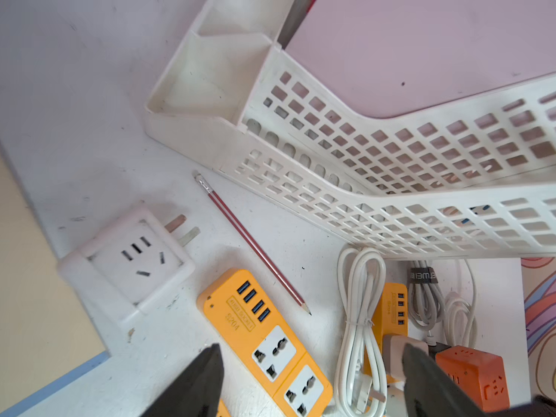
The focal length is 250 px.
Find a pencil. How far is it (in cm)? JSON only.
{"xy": [253, 245], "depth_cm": 26.1}
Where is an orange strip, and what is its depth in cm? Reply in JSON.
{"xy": [264, 349], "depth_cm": 22.7}
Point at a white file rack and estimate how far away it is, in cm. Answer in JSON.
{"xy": [377, 163], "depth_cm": 30.1}
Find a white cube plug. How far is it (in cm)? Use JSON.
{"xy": [132, 260], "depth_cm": 16.2}
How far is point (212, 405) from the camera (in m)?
0.089
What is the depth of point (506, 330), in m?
0.533
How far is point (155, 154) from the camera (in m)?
0.227
